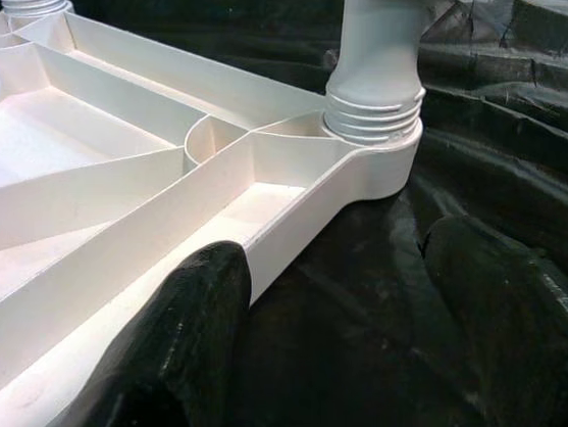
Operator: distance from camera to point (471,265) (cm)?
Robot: 8.1 centimeters
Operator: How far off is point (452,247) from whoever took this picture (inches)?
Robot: 3.5 inches
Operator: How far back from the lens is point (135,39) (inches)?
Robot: 11.8 inches
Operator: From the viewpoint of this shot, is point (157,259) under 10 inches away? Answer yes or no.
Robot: yes
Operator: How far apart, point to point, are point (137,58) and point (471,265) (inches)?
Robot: 11.8 inches
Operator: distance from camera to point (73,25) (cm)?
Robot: 32.7 centimeters
